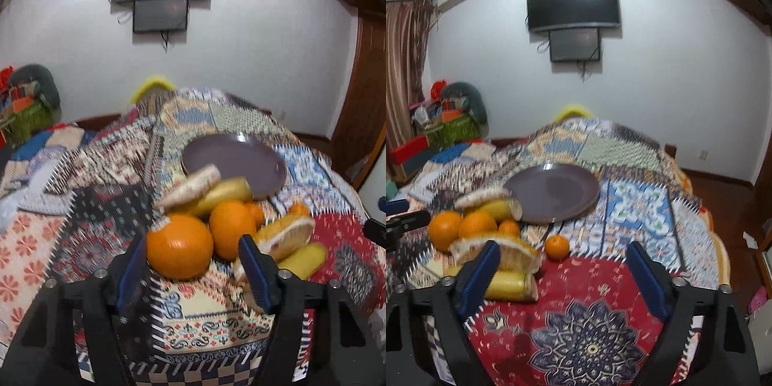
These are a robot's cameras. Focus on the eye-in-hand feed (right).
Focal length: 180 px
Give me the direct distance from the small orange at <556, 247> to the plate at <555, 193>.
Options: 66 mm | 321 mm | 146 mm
146 mm

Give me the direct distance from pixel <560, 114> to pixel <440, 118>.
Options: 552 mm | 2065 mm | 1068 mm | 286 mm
1068 mm

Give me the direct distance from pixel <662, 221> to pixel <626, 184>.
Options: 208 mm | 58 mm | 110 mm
110 mm

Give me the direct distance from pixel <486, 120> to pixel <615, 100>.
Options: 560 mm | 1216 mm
1216 mm

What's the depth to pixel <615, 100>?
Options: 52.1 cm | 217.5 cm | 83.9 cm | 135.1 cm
135.1 cm

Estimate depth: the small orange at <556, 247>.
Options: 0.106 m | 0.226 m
0.226 m

